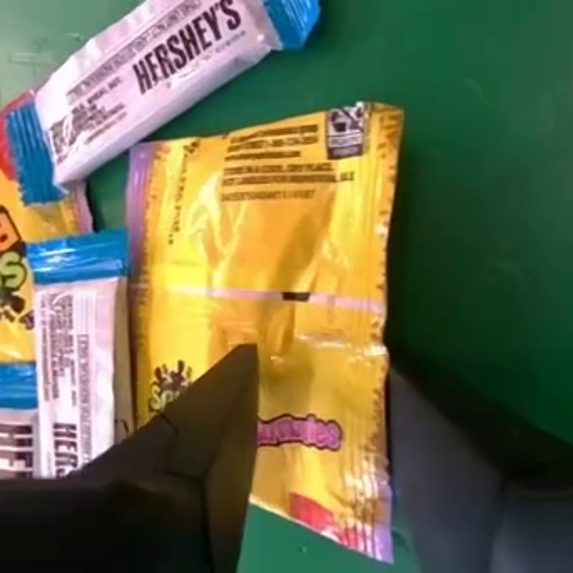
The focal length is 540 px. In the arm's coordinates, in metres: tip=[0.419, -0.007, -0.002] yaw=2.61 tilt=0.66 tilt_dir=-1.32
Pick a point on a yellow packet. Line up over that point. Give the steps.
Yellow packet: at (258, 246)
Going straight down, the gripper lands at: (324, 372)
Offset right in the picture ~ -0.008 m
Offset up in the picture ~ 0.025 m
Picture right, in the arm's axes = (cos(yaw), sin(yaw)) = (cos(2.61), sin(2.61)) = (-0.862, 0.507)
Picture up, in the arm's axes = (-sin(yaw), cos(yaw)) = (-0.507, -0.862)
Move = offset right * picture right + offset up * picture up = -0.008 * (-0.862, 0.507) + 0.025 * (-0.507, -0.862) = (-0.006, -0.026) m
Target = tip + move = (0.419, -0.007) + (-0.006, -0.026) = (0.413, -0.033) m
Distance to move = sqrt((-0.006)**2 + (-0.026)**2) = 0.027 m
Lined up already (within 0.02 m)? 0.027 >= 0.02, so no
